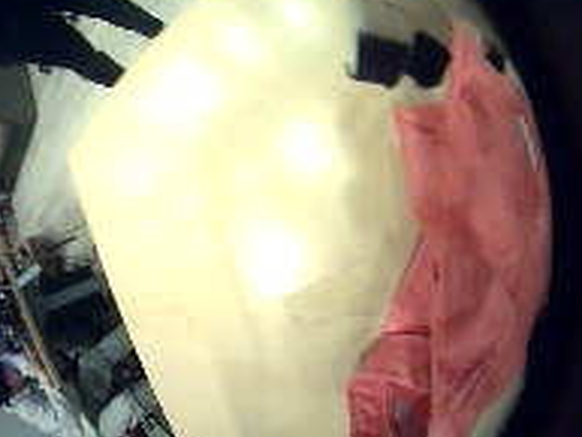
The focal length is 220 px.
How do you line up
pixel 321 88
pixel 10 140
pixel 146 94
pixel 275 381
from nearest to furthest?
pixel 321 88
pixel 146 94
pixel 275 381
pixel 10 140

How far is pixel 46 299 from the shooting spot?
519 mm

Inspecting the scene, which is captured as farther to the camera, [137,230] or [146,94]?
[137,230]

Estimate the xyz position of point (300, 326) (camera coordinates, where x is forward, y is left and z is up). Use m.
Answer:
(0.223, -0.016, -0.102)

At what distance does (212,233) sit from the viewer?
226 millimetres

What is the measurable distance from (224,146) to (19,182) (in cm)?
377.0

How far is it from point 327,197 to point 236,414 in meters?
0.305

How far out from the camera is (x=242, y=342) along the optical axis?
240mm

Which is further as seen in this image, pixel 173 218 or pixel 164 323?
pixel 164 323

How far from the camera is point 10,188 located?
1.527 m

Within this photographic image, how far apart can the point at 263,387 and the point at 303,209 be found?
0.210 metres

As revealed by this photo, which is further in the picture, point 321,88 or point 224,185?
point 224,185

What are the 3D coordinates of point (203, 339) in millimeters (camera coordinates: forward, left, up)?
(253, 94, -154)

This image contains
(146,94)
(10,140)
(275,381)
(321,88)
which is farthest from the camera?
(10,140)

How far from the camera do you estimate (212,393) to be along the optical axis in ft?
0.873

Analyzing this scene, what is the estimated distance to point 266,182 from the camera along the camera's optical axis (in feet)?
0.680

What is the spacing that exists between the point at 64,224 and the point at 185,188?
2186mm

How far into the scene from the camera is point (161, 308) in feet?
0.858

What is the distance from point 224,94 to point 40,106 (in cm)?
267.6

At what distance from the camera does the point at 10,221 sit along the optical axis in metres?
1.742

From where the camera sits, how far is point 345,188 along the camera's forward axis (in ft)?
0.646

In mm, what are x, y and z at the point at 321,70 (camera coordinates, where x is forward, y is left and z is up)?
(182, -37, 115)

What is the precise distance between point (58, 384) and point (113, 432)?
502 mm
